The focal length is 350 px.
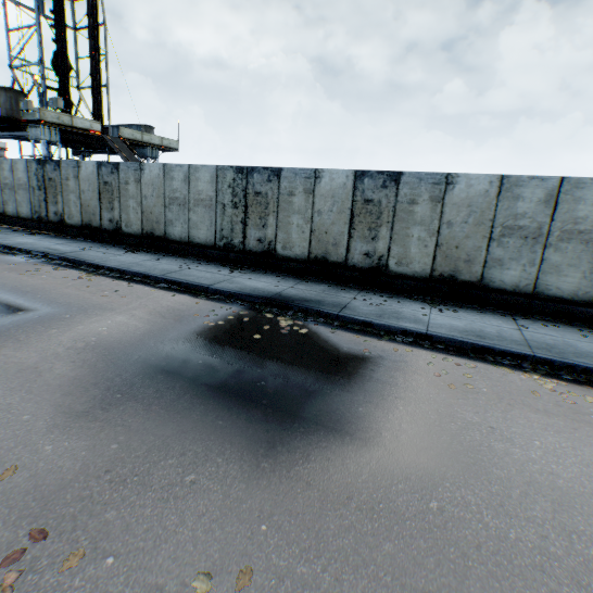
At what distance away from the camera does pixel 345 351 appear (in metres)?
6.68

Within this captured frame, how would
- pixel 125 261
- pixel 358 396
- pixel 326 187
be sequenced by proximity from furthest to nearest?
pixel 125 261 → pixel 326 187 → pixel 358 396

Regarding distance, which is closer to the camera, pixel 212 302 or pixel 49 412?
pixel 49 412

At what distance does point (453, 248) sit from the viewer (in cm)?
963

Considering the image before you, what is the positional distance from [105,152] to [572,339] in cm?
3728

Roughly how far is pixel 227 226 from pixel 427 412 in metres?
9.33

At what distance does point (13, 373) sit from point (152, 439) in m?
2.72

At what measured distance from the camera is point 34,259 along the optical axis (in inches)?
460

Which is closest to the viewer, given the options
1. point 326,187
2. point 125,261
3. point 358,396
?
point 358,396

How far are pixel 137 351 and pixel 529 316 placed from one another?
9169 millimetres

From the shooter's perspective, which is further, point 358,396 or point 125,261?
point 125,261

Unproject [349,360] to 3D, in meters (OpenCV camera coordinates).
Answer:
(0.92, 1.12, 6.34)

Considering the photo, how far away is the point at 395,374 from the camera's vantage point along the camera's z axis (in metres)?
6.00

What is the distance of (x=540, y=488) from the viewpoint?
3881 millimetres

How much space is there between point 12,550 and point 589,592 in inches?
174

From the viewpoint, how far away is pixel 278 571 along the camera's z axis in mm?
2749

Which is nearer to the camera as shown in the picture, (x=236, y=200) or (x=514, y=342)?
(x=514, y=342)

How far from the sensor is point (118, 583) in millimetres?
2527

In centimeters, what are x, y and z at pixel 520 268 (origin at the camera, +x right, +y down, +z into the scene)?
(567, -73, 916)

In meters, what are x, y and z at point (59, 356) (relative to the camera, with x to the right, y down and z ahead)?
(-3.85, 0.97, 5.46)

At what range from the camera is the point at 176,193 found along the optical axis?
41.8 ft

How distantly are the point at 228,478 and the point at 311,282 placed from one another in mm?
7675

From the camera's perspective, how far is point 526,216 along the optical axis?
348 inches
